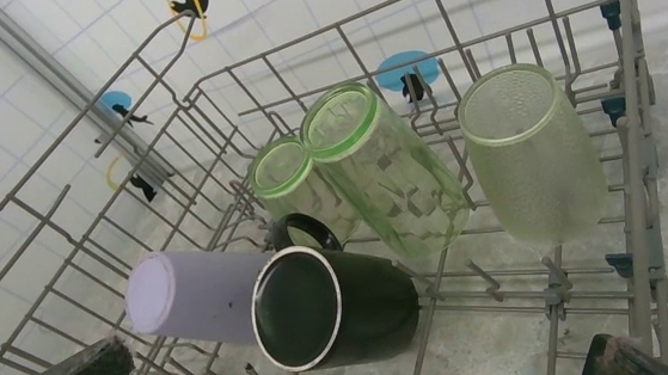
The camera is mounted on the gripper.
[request] Which sideways direction, as seen in the image, moves the gripper toward the black handled mug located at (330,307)?
[reply] Left
[request] Right or left — which way should the gripper go to back away from the green tumbler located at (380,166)?
[reply] Left
[request] Moving the black handled mug toward the green tumbler: up or down, as seen in the picture?
[reply] Up
